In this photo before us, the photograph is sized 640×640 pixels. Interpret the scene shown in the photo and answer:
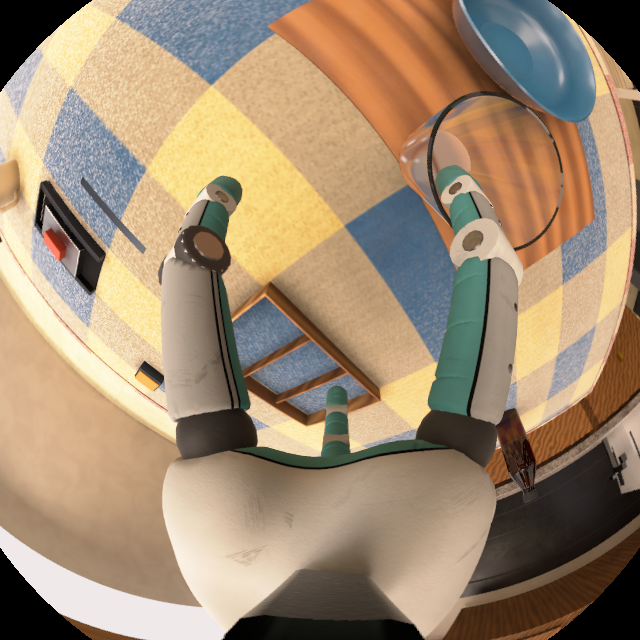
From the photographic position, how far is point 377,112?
12.8 cm

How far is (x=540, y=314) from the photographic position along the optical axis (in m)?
0.231

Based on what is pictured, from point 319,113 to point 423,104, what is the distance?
0.084 meters

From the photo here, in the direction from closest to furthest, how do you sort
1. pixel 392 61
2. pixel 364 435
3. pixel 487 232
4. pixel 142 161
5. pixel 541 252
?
pixel 487 232 → pixel 392 61 → pixel 142 161 → pixel 541 252 → pixel 364 435

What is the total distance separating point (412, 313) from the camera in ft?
0.804

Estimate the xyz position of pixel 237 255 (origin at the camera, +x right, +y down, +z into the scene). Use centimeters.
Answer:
(-8.0, -6.2, 21.4)

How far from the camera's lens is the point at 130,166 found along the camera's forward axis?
0.148 meters

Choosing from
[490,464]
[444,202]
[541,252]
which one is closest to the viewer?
[444,202]

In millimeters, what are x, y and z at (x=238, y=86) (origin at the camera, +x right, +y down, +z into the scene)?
(-65, -187, 115)

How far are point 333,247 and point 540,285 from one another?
0.268m

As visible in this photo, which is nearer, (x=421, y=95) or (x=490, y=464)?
(x=421, y=95)

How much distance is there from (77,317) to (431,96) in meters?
0.603

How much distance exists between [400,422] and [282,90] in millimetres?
495

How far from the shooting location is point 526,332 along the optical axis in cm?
25.2

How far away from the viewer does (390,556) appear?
1.9 centimetres

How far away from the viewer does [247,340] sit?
282 mm

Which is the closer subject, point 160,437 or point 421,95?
point 421,95

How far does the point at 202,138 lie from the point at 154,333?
0.879 feet

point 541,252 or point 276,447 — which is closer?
point 541,252

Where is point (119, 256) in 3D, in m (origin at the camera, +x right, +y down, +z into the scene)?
(-0.248, -0.079, 0.212)

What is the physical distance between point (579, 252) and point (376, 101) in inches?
12.30

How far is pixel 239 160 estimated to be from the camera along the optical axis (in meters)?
0.158

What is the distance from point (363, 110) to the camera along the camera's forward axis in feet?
0.421
